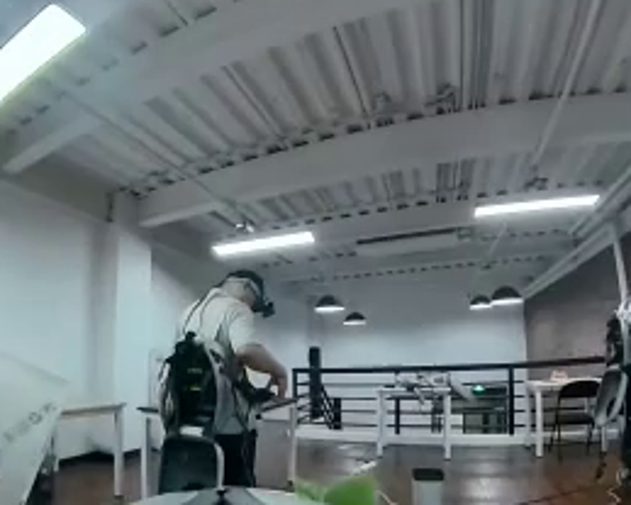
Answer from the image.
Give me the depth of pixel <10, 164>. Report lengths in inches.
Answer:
Approx. 94.5 inches
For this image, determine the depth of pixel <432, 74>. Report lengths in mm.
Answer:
Approx. 2643 millimeters
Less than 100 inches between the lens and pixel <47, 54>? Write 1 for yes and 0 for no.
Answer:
1
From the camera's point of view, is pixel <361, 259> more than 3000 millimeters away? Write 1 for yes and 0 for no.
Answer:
1
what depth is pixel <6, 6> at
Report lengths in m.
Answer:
Approx. 1.448 meters
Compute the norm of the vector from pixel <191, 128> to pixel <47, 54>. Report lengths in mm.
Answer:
Approx. 1735 millimeters
